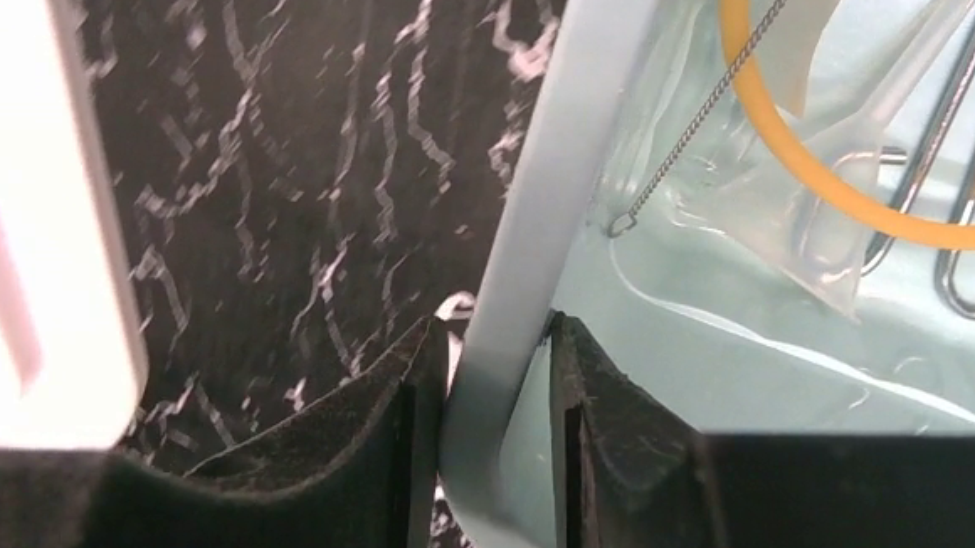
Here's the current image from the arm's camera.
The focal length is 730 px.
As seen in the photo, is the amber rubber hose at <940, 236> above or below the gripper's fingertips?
Above

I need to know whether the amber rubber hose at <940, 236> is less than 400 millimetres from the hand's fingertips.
Yes

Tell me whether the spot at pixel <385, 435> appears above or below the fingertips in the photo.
Below

